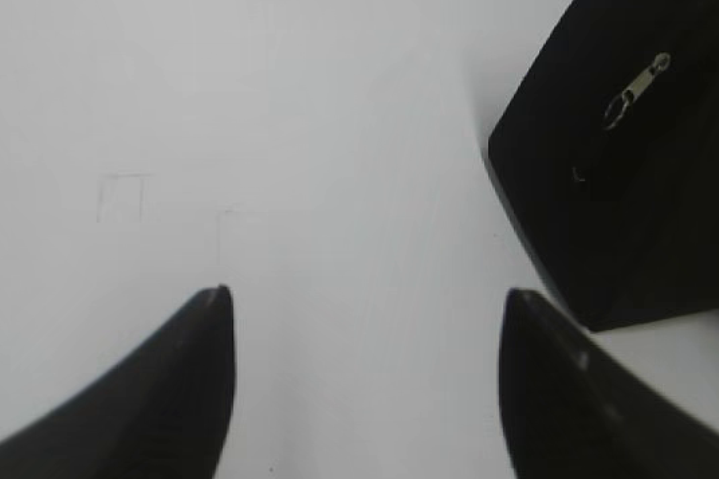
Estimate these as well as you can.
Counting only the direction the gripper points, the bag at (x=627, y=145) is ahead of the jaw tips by 9 inches.
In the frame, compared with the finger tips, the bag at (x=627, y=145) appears higher.
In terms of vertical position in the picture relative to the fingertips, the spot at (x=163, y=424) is further down.
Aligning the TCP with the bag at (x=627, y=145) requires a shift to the right.
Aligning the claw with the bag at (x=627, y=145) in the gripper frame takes 5 inches right and 2 inches down.
